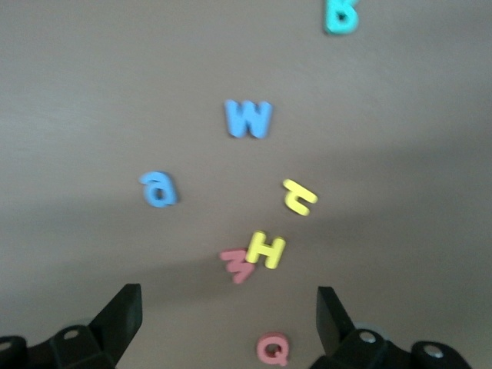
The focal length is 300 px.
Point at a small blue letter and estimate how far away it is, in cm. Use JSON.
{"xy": [248, 115], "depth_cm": 26.4}
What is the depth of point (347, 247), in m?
0.300
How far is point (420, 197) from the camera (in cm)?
29.6
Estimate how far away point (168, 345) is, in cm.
30.6
